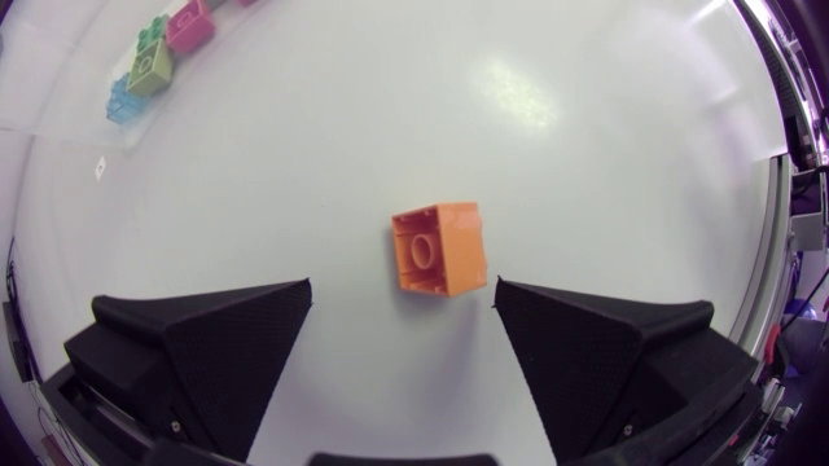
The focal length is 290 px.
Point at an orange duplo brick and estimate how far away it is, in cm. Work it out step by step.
Position in the image: (438, 241)
Edge pixels: (434, 207), (445, 295)
Apparent size = sqrt((445 - 434)**2 + (295 - 207)**2) = 89 px
Actual size ~ 3.1 cm
Depth = focal length * actual size / apparent size = 290 * 3.1 / 89 = 10.1 cm
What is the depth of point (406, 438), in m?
0.120
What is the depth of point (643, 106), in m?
0.131
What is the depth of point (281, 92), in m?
0.139
